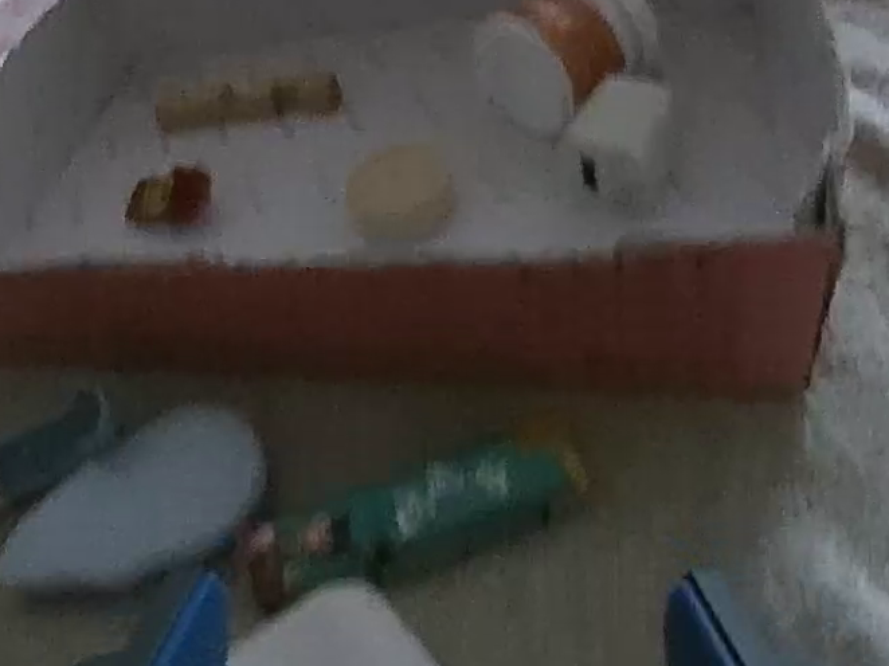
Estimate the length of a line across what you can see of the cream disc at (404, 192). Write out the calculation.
Physical size ≈ 3.1 cm
Edge pixels: (346, 196), (454, 189)
Size in the image = √((454 - 346)² + (196 - 189)²) = 108 px
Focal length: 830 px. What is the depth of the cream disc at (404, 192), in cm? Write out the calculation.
Distance = focal length · physical size / size in the image = 830 · 3.1 / 108 = 23.8 cm
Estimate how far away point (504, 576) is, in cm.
17.4
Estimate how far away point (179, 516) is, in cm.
18.8
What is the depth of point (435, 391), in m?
0.204
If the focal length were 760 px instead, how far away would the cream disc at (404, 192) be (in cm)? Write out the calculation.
Distance = focal length · physical size / size in the image = 760 · 3.1 / 108 = 21.8 cm
